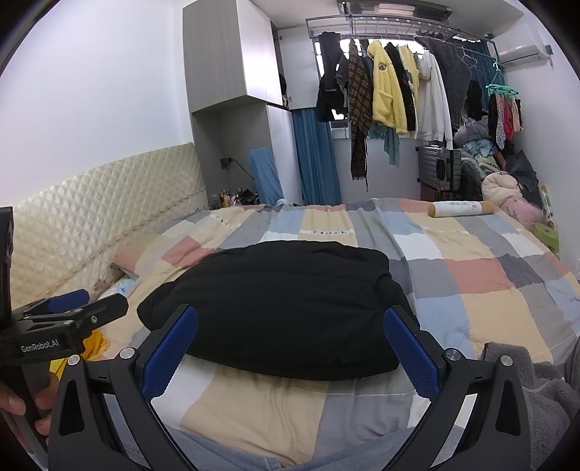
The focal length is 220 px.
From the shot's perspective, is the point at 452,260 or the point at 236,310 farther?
the point at 452,260

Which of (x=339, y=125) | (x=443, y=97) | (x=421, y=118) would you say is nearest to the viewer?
(x=443, y=97)

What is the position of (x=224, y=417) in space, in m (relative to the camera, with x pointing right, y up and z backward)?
(-0.108, -0.304, -0.284)

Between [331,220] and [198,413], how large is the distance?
2.884ft

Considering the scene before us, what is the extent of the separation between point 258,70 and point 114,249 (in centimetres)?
147.8

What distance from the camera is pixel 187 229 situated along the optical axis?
962 millimetres

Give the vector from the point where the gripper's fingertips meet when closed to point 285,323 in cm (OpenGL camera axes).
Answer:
(-0.4, -8.8, -19.6)

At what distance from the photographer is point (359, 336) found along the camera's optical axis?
0.298 m

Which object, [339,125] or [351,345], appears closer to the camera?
[351,345]

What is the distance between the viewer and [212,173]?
1.585 metres

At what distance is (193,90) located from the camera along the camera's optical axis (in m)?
1.184

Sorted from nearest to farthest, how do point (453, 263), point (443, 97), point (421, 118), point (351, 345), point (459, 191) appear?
1. point (351, 345)
2. point (453, 263)
3. point (443, 97)
4. point (421, 118)
5. point (459, 191)

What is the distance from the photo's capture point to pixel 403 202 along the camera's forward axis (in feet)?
3.448

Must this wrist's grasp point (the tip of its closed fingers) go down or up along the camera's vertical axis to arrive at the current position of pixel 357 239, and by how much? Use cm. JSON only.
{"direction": "up", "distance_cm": 4.4}

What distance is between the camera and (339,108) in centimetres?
168.8

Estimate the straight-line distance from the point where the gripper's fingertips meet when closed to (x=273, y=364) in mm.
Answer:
243

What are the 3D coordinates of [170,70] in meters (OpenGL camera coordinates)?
(-0.834, 1.228, -1.069)

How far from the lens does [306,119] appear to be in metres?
2.099

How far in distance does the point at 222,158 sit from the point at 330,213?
1.115 metres

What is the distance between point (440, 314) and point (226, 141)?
1.832 meters

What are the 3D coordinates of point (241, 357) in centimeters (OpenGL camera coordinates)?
(-7.6, -19.1, -32.6)

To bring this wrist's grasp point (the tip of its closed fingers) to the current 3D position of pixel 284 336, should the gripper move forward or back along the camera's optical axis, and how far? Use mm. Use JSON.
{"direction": "forward", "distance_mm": 185}

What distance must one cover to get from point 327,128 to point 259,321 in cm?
226.1

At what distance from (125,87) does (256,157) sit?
0.984 m

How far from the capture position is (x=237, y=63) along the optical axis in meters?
1.051

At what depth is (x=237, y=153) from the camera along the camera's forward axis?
170.0cm

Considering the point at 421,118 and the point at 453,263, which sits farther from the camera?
the point at 421,118
